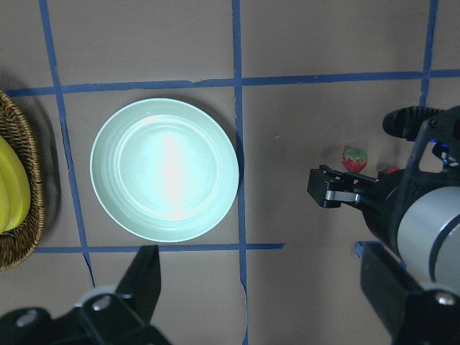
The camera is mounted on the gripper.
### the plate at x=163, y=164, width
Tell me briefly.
The width of the plate at x=163, y=164 is 19.8 centimetres.

